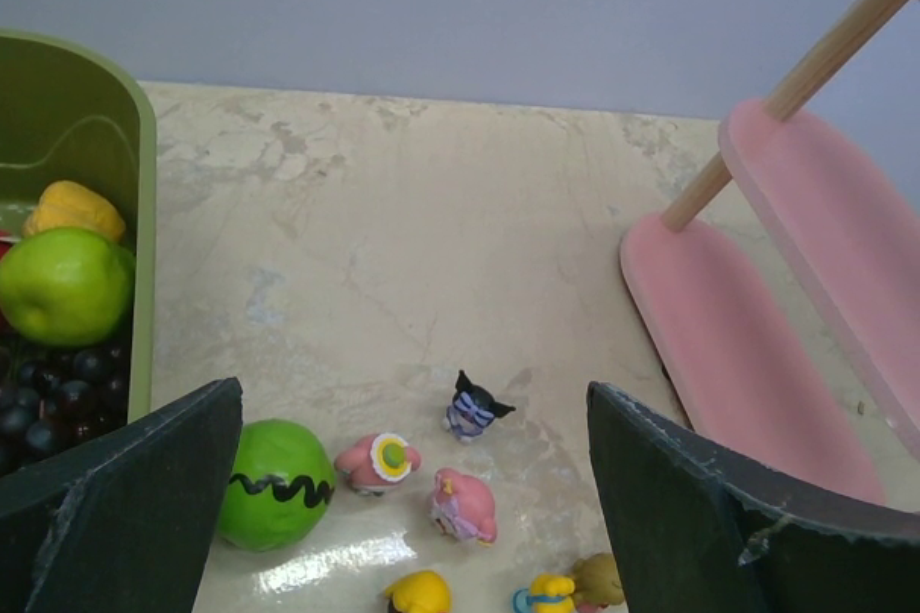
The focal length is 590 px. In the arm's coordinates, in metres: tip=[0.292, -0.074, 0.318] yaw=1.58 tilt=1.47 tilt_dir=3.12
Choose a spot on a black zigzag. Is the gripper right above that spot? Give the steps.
Black zigzag: at (315, 493)
Going straight down, the gripper lands at: (292, 594)
Offset right in the picture ≈ 0.000 m
Offset up in the picture ≈ 0.045 m
Picture right, in the arm's axes = (cos(yaw), sin(yaw)) = (cos(1.58), sin(1.58)) = (-0.009, 1.000)
Picture up, in the arm's axes = (-sin(yaw), cos(yaw)) = (-1.000, -0.009)
Move = offset right × picture right + offset up × picture up = 0.000 × (-0.009, 1.000) + 0.045 × (-1.000, -0.009) = (-0.045, 0.000) m
Goal = tip + move = (0.292, -0.074) + (-0.045, 0.000) = (0.247, -0.074) m
Length of the move = √((-0.045)² + 0.000²) = 0.045 m
Lined up (within 0.02 m)? 0.045 ≥ 0.02, so no
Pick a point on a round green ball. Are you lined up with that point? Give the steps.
Round green ball: at (284, 478)
Going straight down, the gripper lands at: (292, 594)
Offset right in the picture ≈ -0.020 m
Offset up in the picture ≈ 0.049 m
Picture right, in the arm's axes = (cos(yaw), sin(yaw)) = (cos(1.58), sin(1.58)) = (-0.009, 1.000)
Picture up, in the arm's axes = (-sin(yaw), cos(yaw)) = (-1.000, -0.009)
Move = offset right × picture right + offset up × picture up = -0.020 × (-0.009, 1.000) + 0.049 × (-1.000, -0.009) = (-0.049, -0.020) m
Goal = tip + move = (0.292, -0.074) + (-0.049, -0.020) = (0.243, -0.094) m
Length of the move = √((-0.049)² + (-0.020)²) = 0.053 m
Lined up (within 0.02 m)? 0.053 ≥ 0.02, so no
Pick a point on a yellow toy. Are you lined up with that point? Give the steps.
Yellow toy: at (419, 600)
Going straight down, the gripper lands at: (292, 594)
Offset right in the picture ≈ 0.072 m
Offset up in the picture ≈ -0.008 m
Picture right, in the arm's axes = (cos(yaw), sin(yaw)) = (cos(1.58), sin(1.58)) = (-0.009, 1.000)
Picture up, in the arm's axes = (-sin(yaw), cos(yaw)) = (-1.000, -0.009)
Move = offset right × picture right + offset up × picture up = 0.072 × (-0.009, 1.000) + (-0.008) × (-1.000, -0.009) = (0.007, 0.072) m
Goal = tip + move = (0.292, -0.074) + (0.007, 0.072) = (0.299, -0.002) m
Length of the move = √(0.007² + 0.072²) = 0.072 m
Lined up (within 0.02 m)? 0.072 ≥ 0.02, so no
